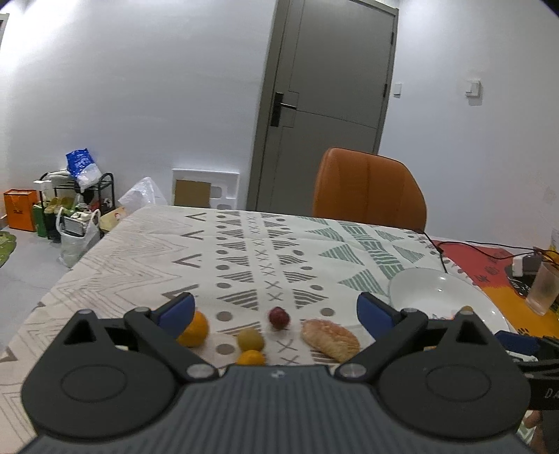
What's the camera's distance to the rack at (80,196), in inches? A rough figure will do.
Approx. 55 inches.
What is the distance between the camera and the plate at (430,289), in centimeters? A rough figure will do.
Approx. 34 centimeters.
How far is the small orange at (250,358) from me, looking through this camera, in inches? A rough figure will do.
Approx. 8 inches.
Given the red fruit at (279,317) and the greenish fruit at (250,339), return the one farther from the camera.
The red fruit.
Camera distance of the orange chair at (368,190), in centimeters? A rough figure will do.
Approx. 87 centimeters.
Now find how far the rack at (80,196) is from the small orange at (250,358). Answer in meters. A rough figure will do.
Approx. 1.84 meters.
